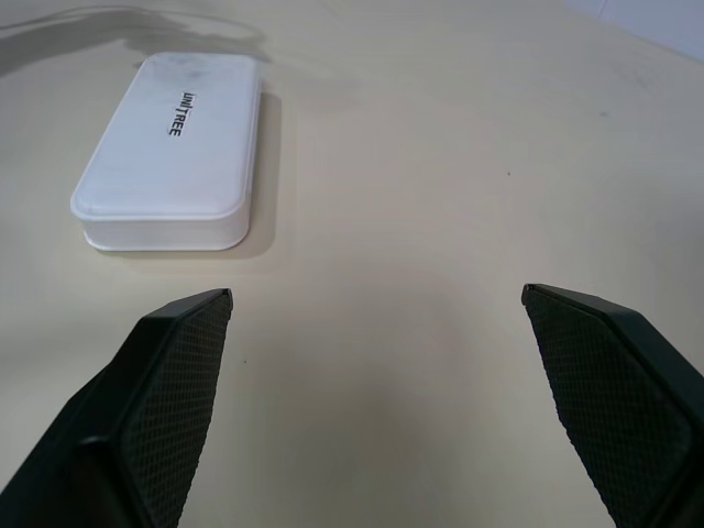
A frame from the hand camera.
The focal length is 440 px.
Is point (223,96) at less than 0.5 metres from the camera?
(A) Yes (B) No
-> (A) Yes
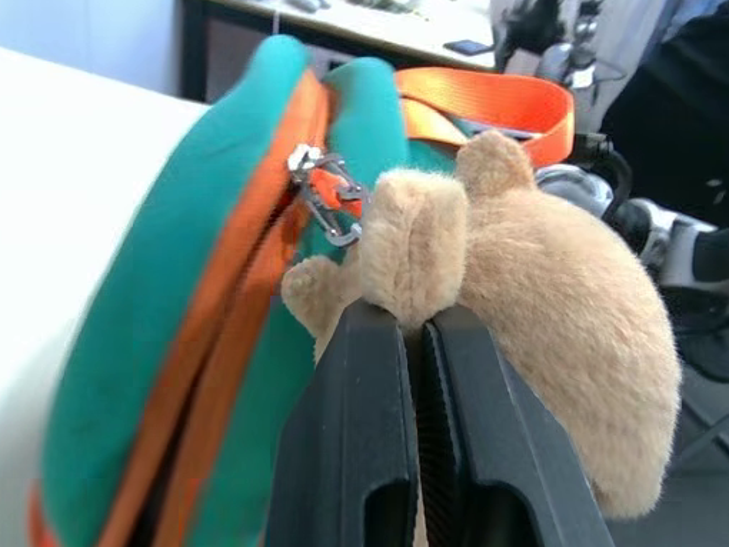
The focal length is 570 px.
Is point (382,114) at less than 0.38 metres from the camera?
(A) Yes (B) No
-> (A) Yes
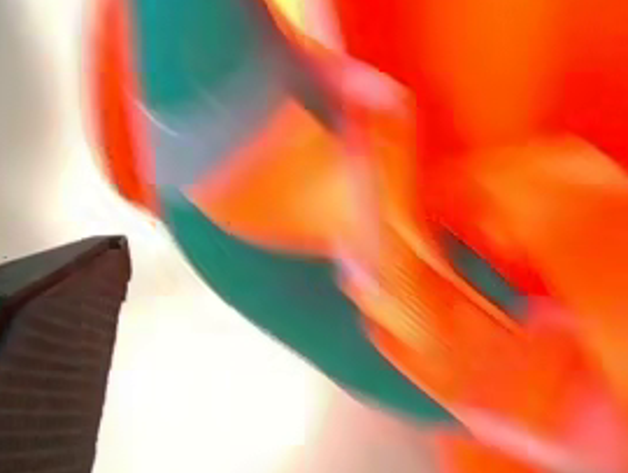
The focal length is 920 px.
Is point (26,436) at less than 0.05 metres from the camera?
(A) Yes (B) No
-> (B) No
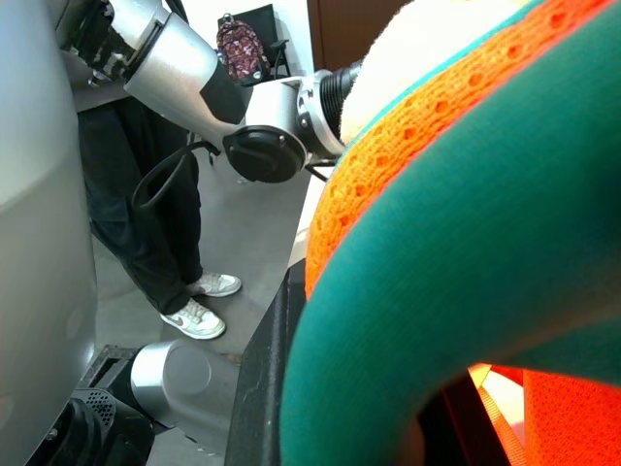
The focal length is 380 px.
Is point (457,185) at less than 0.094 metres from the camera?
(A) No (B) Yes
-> (B) Yes
